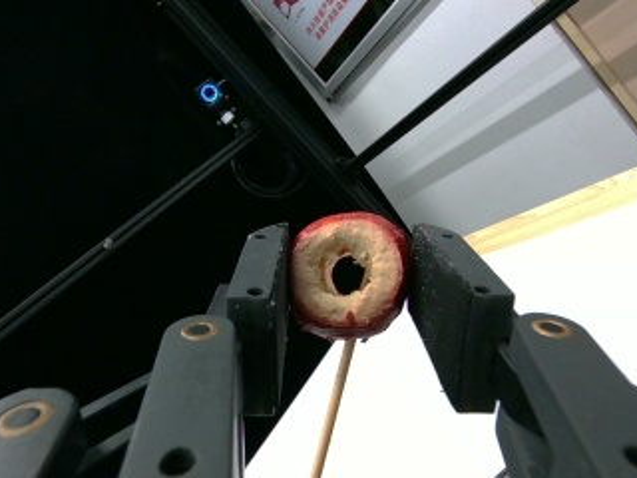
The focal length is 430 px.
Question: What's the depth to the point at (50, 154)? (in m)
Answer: 1.21

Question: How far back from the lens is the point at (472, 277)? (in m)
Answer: 0.08

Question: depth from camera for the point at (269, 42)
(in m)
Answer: 1.60

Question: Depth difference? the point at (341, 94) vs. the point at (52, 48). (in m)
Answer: 0.44

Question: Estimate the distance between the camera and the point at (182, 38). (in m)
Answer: 1.53

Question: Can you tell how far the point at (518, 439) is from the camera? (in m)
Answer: 0.07

